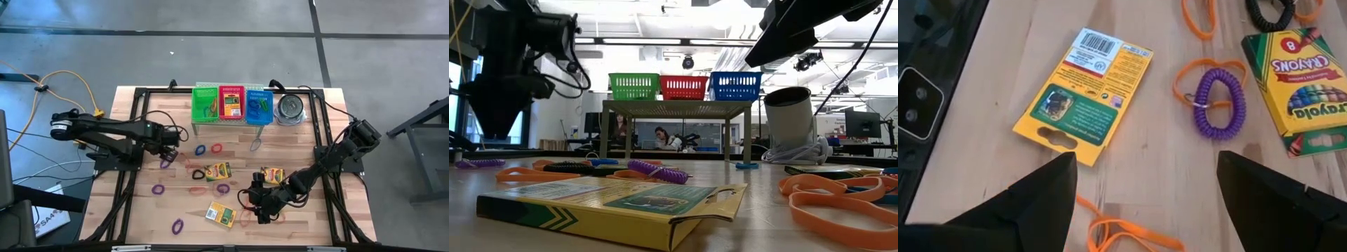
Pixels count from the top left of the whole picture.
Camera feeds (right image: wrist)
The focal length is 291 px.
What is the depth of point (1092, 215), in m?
0.204
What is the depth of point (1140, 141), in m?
0.230
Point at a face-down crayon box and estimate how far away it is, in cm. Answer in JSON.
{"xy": [1084, 94], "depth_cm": 23.7}
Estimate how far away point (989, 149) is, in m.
0.227
